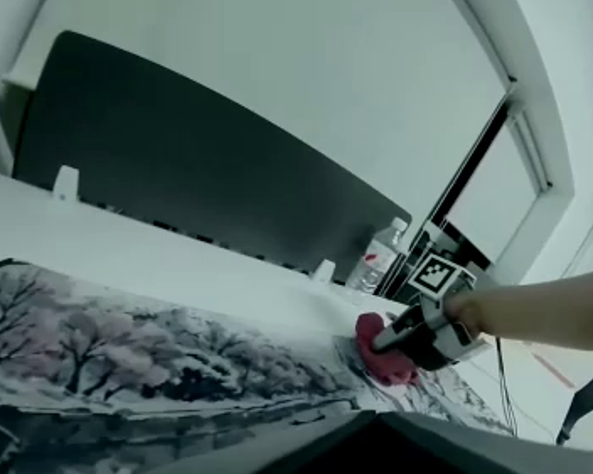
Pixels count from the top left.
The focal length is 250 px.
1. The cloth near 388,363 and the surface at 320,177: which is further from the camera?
the surface at 320,177
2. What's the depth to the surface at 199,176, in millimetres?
454 mm
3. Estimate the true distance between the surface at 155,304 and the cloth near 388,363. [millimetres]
334 mm
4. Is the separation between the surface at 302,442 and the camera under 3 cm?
no
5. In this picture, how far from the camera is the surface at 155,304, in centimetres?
30.0 cm
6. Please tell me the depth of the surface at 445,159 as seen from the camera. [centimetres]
81.8 cm
